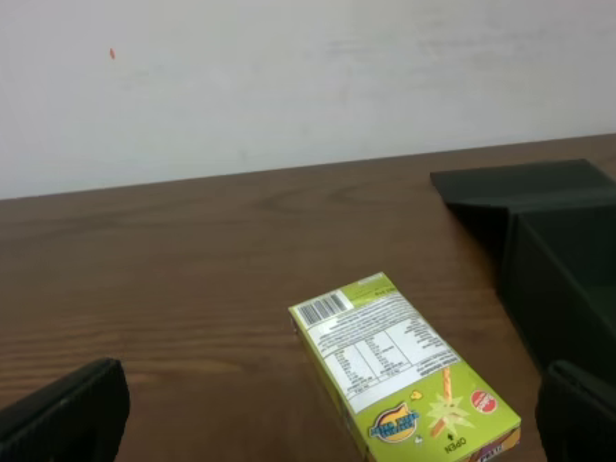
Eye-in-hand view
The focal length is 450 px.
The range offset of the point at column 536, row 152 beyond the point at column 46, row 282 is 12.8 centimetres.
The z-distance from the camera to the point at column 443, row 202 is 49.0 centimetres.
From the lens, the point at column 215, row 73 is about 55.4 centimetres away.
